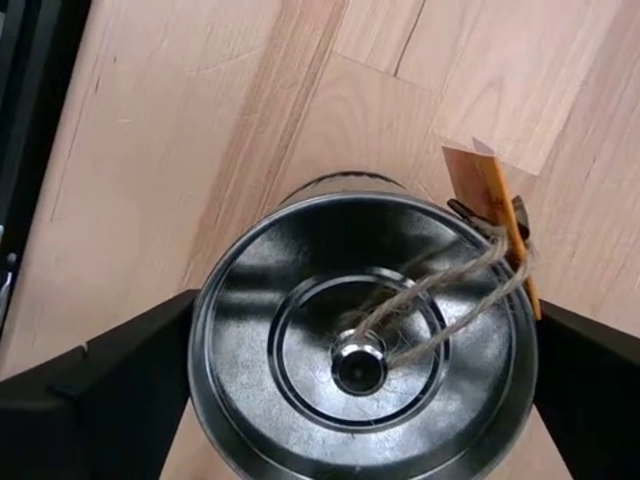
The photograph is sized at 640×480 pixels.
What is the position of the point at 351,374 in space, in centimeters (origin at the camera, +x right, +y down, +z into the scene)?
(0.6, 2.5, 8.2)

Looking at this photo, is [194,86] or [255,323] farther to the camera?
[194,86]

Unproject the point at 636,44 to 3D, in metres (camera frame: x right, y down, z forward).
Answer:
(0.117, -0.072, 0.157)

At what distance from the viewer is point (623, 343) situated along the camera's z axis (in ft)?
0.255

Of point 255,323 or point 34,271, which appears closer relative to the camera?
point 255,323

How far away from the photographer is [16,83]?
17.3cm

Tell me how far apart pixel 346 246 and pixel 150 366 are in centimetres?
4.3

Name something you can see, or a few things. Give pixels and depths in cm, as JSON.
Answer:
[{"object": "silver holder", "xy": [360, 327], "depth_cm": 8.3}, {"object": "twine-tied wooden tag", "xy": [491, 212], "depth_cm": 10.1}]

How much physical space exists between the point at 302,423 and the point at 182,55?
143 mm

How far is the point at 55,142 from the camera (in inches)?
6.98

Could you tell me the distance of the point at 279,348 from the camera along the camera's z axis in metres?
0.089

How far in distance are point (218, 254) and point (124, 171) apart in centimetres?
5.1

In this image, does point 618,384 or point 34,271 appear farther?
point 34,271

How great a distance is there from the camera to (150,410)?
3.07 inches

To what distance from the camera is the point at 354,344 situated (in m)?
0.082

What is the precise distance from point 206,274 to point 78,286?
0.058 m

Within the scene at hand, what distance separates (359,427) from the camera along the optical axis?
3.59 inches

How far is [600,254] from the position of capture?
17.1 centimetres
